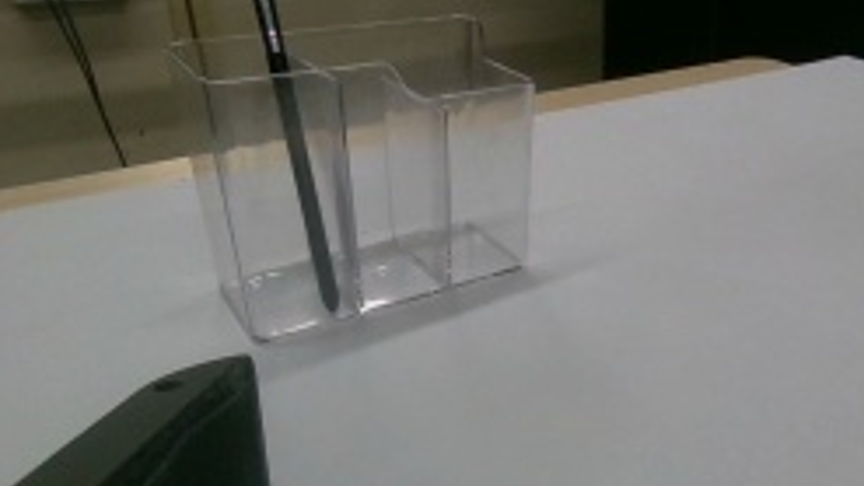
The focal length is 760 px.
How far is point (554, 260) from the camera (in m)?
0.361
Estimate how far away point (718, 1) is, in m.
1.539
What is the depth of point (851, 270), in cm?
36.2
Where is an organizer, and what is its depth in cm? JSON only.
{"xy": [404, 113], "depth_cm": 27.7}
